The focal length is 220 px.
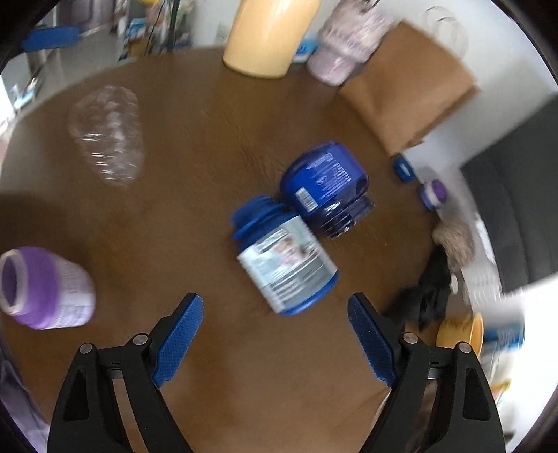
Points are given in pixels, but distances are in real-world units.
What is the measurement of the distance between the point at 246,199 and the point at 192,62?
0.32 metres

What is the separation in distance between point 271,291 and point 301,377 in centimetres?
10.7

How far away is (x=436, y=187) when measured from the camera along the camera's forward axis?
0.34 meters

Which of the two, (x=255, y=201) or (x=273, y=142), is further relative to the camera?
(x=273, y=142)

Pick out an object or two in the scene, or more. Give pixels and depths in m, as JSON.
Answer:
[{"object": "pale label", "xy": [284, 260], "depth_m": 0.160}]

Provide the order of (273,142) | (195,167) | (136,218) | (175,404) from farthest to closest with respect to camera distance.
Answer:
(273,142), (195,167), (136,218), (175,404)

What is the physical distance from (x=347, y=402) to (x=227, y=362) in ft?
0.50

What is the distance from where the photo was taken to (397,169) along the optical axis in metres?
0.35

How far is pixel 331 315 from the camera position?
0.21m

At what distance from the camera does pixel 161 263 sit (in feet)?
0.58

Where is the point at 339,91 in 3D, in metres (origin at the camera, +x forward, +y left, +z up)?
(0.395, -0.143, 0.330)

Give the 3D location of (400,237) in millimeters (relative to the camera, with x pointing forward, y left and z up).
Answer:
(295, -193, -4)

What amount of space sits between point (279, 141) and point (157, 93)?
209mm

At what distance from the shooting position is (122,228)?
171 millimetres

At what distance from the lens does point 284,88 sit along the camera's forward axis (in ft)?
1.08

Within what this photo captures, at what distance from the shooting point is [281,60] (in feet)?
0.96

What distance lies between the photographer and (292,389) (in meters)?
0.17

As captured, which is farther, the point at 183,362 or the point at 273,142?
the point at 273,142
